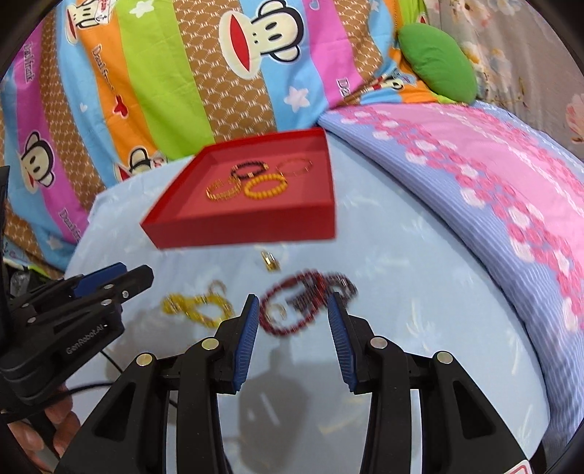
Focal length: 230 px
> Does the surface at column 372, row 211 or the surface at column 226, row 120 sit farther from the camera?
the surface at column 226, row 120
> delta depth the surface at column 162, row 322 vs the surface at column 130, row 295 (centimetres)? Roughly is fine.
about 7 centimeters
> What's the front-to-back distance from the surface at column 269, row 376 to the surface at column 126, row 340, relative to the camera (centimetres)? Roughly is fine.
about 3 centimeters
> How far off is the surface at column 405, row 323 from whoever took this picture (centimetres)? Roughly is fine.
about 16 centimeters
